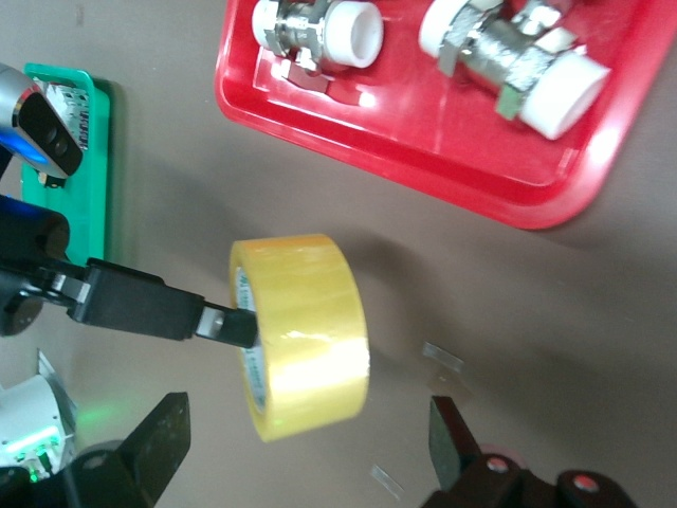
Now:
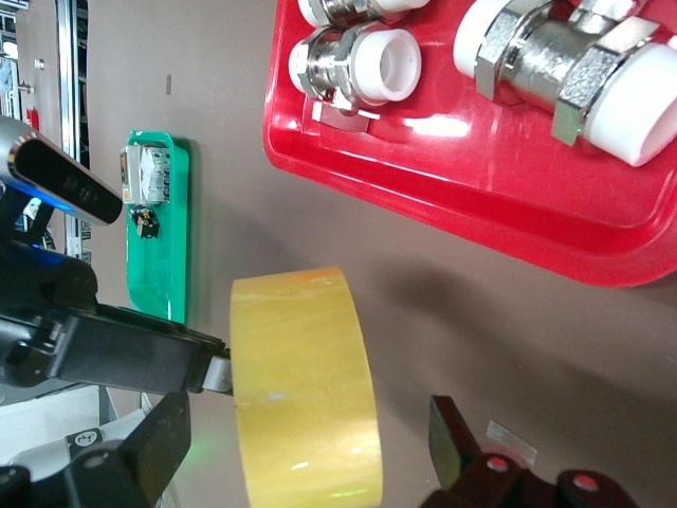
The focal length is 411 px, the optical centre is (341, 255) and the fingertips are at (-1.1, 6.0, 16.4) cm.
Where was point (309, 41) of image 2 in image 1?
[278, 0]
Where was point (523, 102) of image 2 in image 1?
[470, 82]
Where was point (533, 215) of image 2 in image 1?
[472, 173]
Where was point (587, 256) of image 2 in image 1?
[512, 206]
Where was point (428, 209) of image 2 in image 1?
[384, 164]
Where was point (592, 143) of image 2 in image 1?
[523, 120]
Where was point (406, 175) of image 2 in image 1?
[363, 134]
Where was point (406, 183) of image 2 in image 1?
[363, 142]
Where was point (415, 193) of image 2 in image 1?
[371, 150]
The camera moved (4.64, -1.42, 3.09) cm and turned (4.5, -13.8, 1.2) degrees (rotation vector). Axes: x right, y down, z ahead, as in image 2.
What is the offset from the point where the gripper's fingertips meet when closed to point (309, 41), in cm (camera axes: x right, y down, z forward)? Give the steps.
Same point in image 1: (278, 0)
Lens distortion: small
Corrected for the turn = (278, 0) rotated by (-4.5, 13.8, -1.2) degrees = (373, 45)
Parallax in x = 373 - 309 = 64 px
Pixels from centre = 373 - 341 = 32 px
Depth = (focal length * move right - pixels from centre * move ahead) / parallax = (411 * 4.64 - 32 * 3.09) / 64 = (1907.04 - 98.88) / 64 = 1808.16 / 64 = 28.3 cm
Right of the camera ≈ -2.2 cm
Down from the camera ≈ -14.9 cm
From the fingertips = (right, down, depth) - fingertips = (-2.2, -14.9, 28.3) - (-1.1, 6.0, 16.4) = (-1.1, -20.9, 11.9) cm
Between the fingers? no
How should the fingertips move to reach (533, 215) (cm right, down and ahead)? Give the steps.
Same point in image 1: (472, 173)
Lens distortion: small
Corrected for the turn = (472, 173) rotated by (-4.5, 13.8, -1.2) degrees = (588, 195)
Parallax in x = 588 - 533 = 55 px
Pixels from centre = 588 - 341 = 247 px
Depth = (focal length * move right - pixels from centre * move ahead) / parallax = (411 * 4.64 - 247 * 3.09) / 55 = (1907.04 - 763.23) / 55 = 1143.81 / 55 = 20.8 cm
Right of the camera ≈ 9.9 cm
Down from the camera ≈ -2.1 cm
From the fingertips = (right, down, depth) - fingertips = (9.9, -2.1, 20.8) - (-1.1, 6.0, 16.4) = (11.0, -8.1, 4.4) cm
Between the fingers? no
